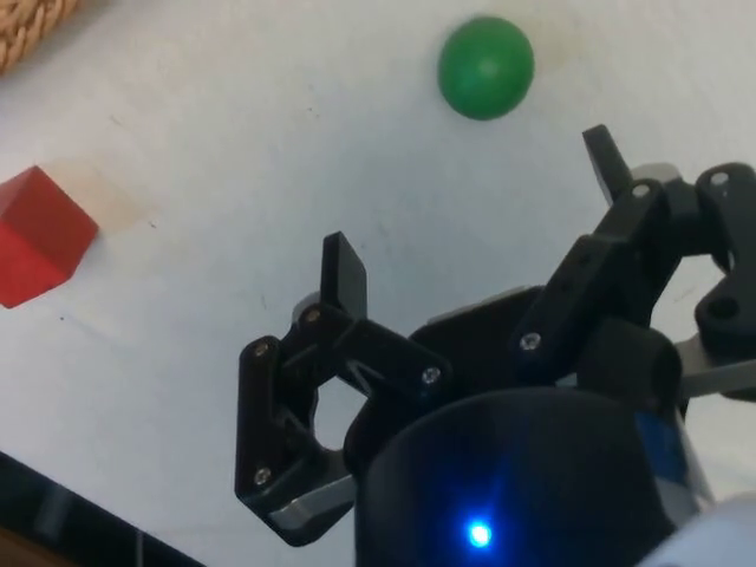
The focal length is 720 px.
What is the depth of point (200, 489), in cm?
62.8
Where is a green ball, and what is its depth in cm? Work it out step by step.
Location: (487, 64)
Edge pixels: (443, 47), (527, 89)
Size in the image = √((527 - 443)² + (89 - 47)²) = 94 px
Real size ≈ 4.1 cm
Distance from the camera = focal length × real size / size in the image = 720 × 4.1 / 94 = 31.4 cm
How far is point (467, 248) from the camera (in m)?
0.428
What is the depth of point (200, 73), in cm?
35.7
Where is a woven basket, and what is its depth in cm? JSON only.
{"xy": [27, 20], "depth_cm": 27.8}
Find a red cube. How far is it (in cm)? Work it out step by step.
Location: (49, 233)
Edge pixels: (49, 177), (49, 289)
Size in the image = 289 - 177 = 112 px
Real size ≈ 6.3 cm
Distance from the camera = focal length × real size / size in the image = 720 × 6.3 / 112 = 40.5 cm
